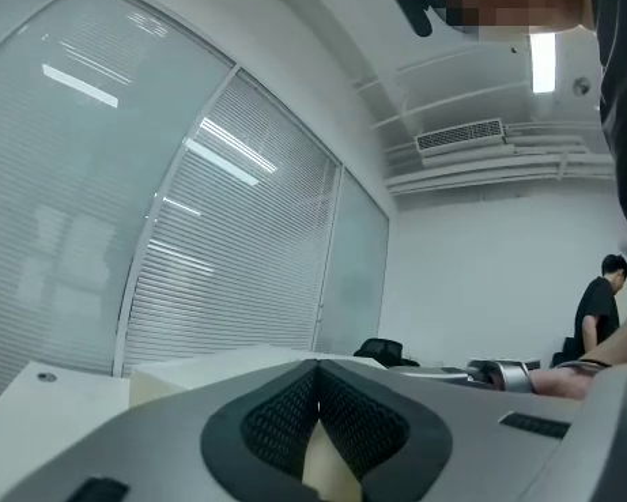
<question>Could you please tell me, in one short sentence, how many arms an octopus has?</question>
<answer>An octopus has eight arms.</answer>
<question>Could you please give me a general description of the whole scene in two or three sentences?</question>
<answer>This is a wide, low-angle view of a bright white indoor room, with a grey gripper with dark textured fingers in the foreground. Tall glass panels with blinds line the left side, and pipes and a rectangular vent run along the ceiling. A person in dark clothing stands at the far right, and part of another person is visible closer to the camera.</answer>
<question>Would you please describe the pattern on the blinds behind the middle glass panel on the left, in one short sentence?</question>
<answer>The blinds have a pattern of thin, closely spaced horizontal stripes.</answer>
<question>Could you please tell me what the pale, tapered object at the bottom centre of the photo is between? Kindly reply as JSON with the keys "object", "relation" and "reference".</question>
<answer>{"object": "pale tapered object", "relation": "between", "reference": "the two dark textured gripper fingers"}</answer>
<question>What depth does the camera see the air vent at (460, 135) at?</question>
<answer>5.0 ft</answer>
